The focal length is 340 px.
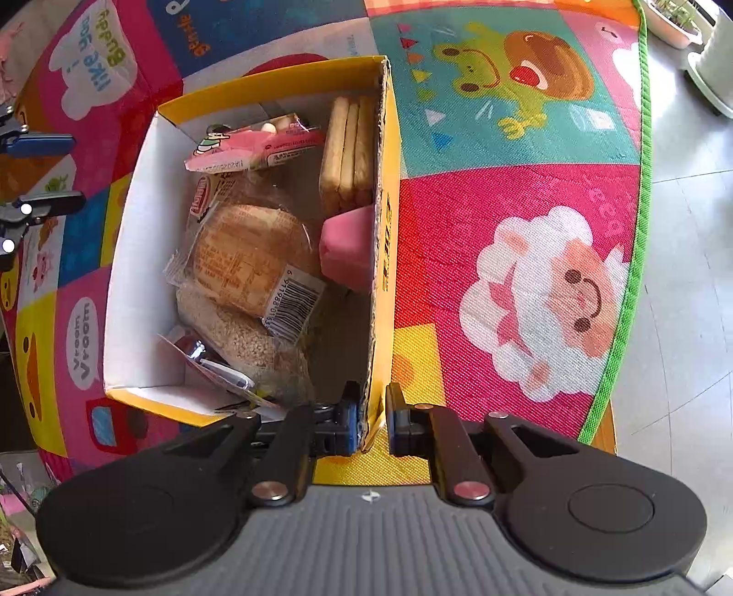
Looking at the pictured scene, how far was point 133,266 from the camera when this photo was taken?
171mm

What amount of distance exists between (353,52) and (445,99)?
0.10 meters

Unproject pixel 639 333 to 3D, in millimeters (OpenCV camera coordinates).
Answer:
(185, 18, 177)

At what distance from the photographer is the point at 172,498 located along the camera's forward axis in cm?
4.8

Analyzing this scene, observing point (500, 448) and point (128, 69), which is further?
point (128, 69)

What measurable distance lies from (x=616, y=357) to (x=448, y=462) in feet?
0.60

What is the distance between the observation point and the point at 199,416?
14.9 centimetres

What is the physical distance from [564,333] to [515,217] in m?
0.08

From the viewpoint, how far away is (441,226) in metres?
0.20

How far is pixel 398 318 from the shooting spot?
203mm

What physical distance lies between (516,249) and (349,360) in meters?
0.12

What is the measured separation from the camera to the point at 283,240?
6.15 inches

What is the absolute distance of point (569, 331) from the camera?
185 mm

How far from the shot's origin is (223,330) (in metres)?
0.17

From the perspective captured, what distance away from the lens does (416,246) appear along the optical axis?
8.13 inches

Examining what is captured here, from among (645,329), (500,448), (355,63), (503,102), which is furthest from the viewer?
(503,102)

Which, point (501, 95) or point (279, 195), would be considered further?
point (501, 95)

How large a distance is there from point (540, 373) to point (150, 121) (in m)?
0.43

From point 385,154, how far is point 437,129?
10.8cm

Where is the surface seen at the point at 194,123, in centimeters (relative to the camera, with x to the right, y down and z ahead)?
(-12.3, -12.9, 18.5)

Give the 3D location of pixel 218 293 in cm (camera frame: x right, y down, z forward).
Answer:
(-8.1, -0.8, 16.5)

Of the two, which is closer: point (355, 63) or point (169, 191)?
point (355, 63)

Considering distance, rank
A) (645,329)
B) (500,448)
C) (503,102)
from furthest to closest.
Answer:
(503,102) → (645,329) → (500,448)
